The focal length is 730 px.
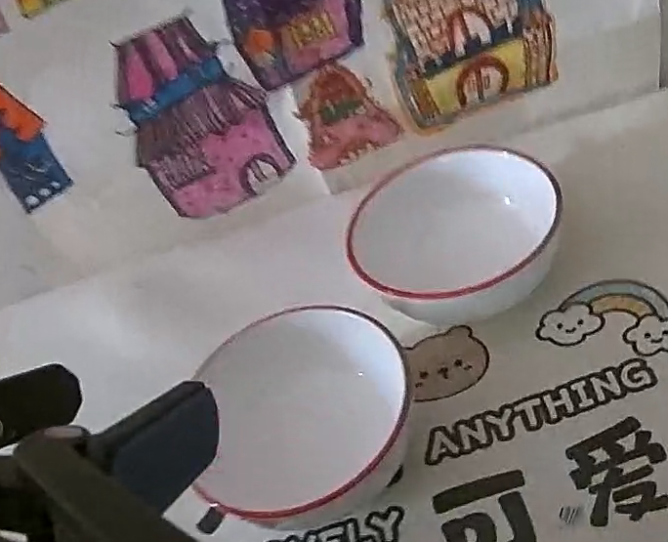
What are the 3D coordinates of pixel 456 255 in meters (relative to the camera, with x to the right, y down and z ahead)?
(0.054, -0.007, 0.317)

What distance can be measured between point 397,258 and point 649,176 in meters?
0.125

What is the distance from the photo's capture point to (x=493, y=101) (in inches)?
13.98

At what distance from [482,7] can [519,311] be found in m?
0.149

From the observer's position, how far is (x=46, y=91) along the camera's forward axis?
1.108 ft

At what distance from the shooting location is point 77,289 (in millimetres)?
408

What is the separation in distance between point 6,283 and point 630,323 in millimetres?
353

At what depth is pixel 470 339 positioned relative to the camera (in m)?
0.289

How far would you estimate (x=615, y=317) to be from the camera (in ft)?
0.878

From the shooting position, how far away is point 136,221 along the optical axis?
395 millimetres

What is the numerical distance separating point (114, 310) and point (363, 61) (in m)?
0.187

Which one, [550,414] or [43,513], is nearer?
[43,513]

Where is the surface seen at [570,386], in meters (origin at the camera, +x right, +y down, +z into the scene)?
(0.087, 0.044, 0.255)

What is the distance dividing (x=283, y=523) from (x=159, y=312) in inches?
6.71

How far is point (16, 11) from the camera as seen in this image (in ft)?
1.009

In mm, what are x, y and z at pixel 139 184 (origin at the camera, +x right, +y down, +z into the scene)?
(-107, -45, 380)

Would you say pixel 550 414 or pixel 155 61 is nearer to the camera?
pixel 550 414

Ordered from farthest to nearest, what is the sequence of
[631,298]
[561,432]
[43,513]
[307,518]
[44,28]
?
[44,28] > [631,298] > [561,432] > [307,518] > [43,513]

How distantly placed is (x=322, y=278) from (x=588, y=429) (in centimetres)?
15.0

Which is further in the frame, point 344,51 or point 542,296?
point 344,51

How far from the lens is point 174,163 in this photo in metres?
0.374

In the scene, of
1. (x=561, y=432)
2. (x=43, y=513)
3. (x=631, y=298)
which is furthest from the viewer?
(x=631, y=298)

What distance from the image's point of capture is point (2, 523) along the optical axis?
82mm
